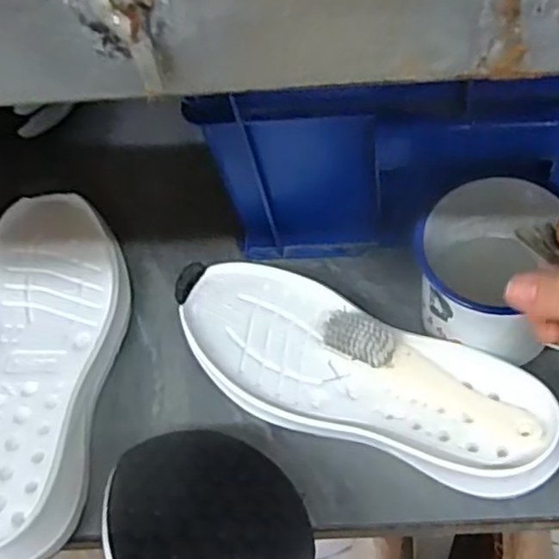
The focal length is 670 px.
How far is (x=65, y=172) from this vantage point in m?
0.672

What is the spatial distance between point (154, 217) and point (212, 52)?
1.812ft

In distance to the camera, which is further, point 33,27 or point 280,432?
point 280,432

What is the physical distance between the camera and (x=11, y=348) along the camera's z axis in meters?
0.535

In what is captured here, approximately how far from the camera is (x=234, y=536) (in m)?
0.367

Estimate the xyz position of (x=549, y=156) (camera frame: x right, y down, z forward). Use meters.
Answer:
(0.168, -0.074, 0.419)

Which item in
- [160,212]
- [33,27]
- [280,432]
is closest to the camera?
[33,27]

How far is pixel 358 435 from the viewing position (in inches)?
17.28

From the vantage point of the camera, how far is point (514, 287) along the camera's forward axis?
29.1 cm

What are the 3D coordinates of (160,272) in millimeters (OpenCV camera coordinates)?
(-92, 1, 576)

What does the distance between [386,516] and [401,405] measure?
0.076m

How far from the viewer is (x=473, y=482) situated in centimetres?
40.4

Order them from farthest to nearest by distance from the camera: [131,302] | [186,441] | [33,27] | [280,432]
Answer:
[131,302] > [280,432] > [186,441] > [33,27]

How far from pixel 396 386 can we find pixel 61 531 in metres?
0.242

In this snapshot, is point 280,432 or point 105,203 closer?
point 280,432

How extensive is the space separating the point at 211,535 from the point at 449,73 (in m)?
0.309

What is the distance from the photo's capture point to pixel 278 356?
48.8 cm

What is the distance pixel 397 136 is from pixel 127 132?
319 mm

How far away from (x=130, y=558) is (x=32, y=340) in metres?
0.236

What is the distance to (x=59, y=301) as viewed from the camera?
0.555 m

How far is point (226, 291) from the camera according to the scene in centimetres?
52.0

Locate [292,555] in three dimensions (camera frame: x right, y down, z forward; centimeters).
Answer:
(0.6, 15.6, 35.9)

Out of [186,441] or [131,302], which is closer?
[186,441]
